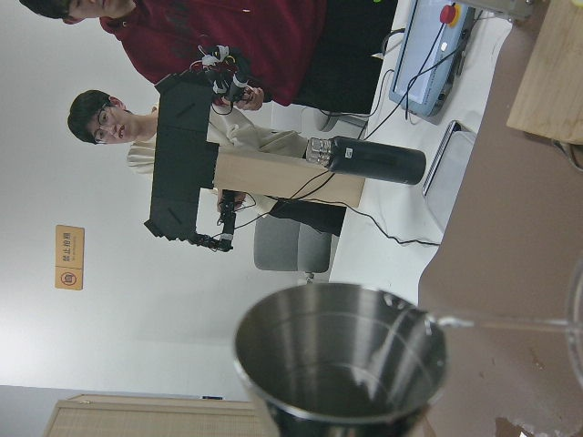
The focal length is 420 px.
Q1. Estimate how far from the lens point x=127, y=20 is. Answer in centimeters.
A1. 133.7 cm

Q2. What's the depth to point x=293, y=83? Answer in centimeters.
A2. 136.8 cm

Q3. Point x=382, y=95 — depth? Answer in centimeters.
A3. 108.6 cm

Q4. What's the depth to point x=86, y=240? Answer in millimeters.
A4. 2406 mm

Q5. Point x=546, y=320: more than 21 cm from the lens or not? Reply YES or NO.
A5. YES

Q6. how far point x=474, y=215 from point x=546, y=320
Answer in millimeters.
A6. 148 mm

